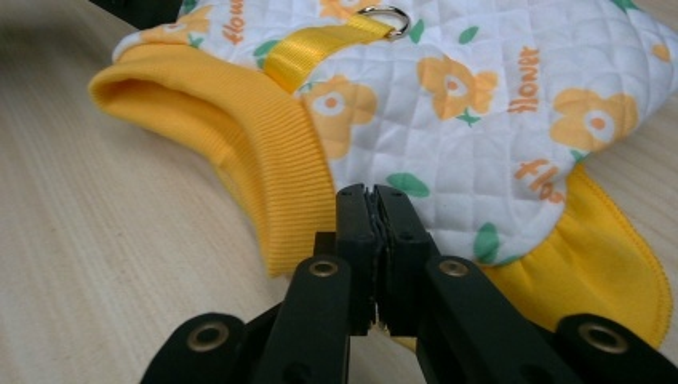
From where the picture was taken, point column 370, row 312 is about 8 cm away.
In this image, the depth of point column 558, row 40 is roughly 12 cm.
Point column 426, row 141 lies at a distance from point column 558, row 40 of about 6 cm.
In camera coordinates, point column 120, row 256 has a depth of 13 cm.
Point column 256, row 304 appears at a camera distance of 12 cm.
